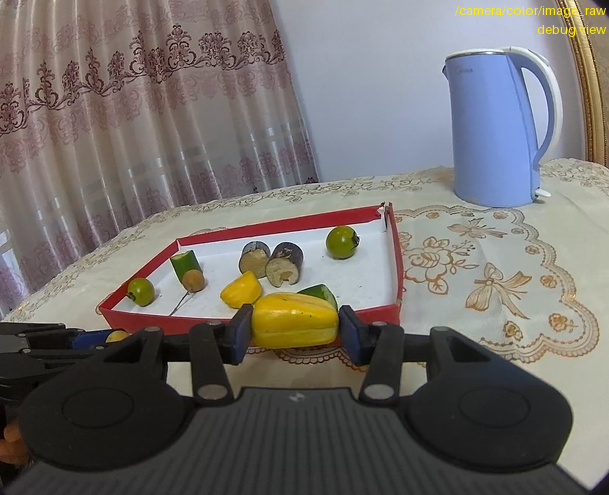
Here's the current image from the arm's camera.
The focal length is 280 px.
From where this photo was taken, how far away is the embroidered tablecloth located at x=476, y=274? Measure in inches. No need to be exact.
About 9in.
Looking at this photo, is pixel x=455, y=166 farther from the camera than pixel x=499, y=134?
Yes.
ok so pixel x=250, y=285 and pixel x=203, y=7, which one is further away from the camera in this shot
Pixel x=203, y=7.
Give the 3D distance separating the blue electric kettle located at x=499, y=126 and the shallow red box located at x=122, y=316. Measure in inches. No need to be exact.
About 20in.
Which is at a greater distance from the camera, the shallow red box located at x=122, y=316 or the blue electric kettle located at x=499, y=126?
The blue electric kettle.
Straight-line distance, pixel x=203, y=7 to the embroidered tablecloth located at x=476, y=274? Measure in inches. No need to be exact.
About 55in.
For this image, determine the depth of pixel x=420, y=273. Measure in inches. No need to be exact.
About 10in.
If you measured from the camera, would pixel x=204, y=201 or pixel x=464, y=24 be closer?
Pixel x=464, y=24.
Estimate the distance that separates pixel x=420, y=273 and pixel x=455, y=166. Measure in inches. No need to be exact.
About 10in.
